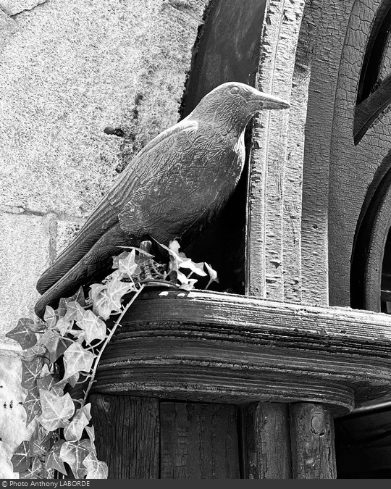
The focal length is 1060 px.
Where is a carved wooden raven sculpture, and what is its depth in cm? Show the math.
Pixel: (164, 188)
Endpoints: (35, 310), (270, 95)
Size in pixels = sqrt((270 - 35)^2 + (310 - 95)^2) = 319 px
Physical size ≈ 41.4 cm
Distance from the camera = focal length * physical size / size in pixels = 1060 * 41.4 / 319 = 137.6 cm
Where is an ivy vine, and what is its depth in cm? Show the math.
Pixel: (80, 357)
Endpoints: (19, 477), (150, 242)
Size in pixels = sqrt((150 - 19)^2 + (477 - 242)^2) = 269 px
Physical size ≈ 33.7 cm
Distance from the camera = focal length * physical size / size in pixels = 1060 * 33.7 / 269 = 132.8 cm
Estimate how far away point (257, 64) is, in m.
1.505
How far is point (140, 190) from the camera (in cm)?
136.3
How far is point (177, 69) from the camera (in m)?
1.699
